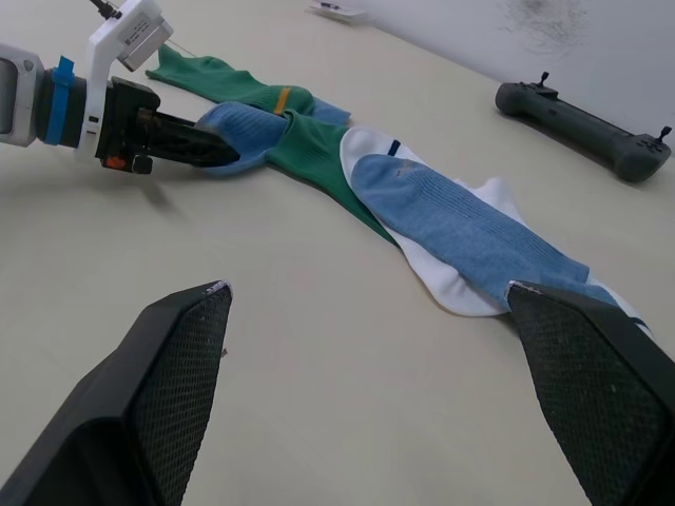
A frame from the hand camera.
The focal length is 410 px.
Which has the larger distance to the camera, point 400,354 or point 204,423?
Point 400,354.
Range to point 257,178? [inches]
Roughly 13.1 inches.
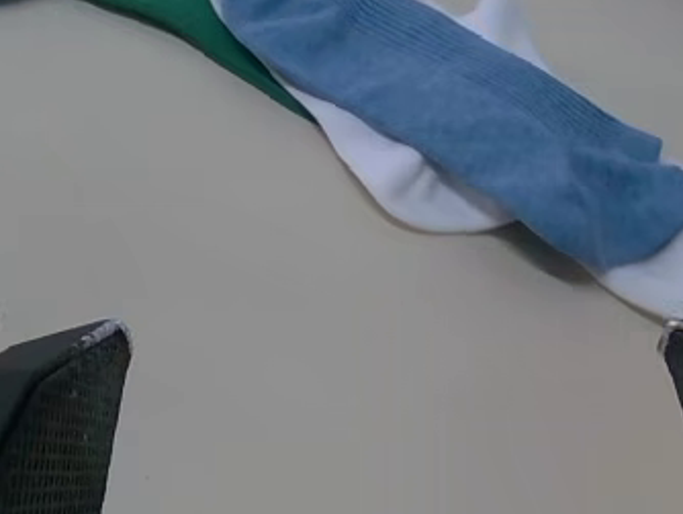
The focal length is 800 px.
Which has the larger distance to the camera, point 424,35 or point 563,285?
Point 424,35.
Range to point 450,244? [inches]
Roughly 10.9 inches.
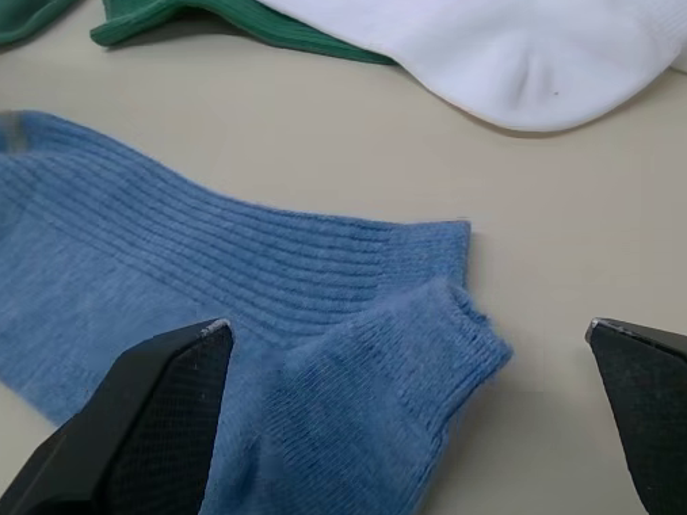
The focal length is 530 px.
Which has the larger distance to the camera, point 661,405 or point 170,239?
Point 170,239.
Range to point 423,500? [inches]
Roughly 3.7 inches.
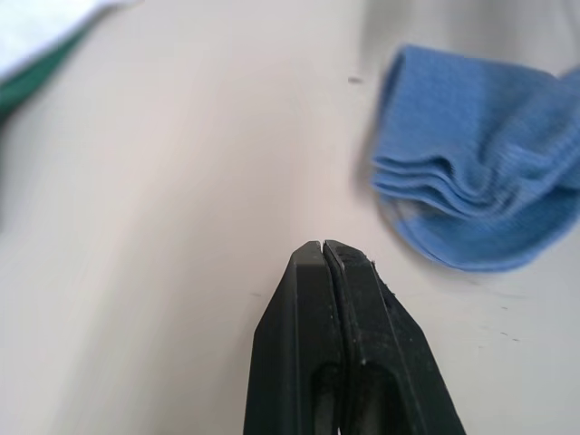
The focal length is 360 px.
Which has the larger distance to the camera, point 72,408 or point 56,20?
Point 56,20.
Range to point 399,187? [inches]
Roughly 5.9 inches.
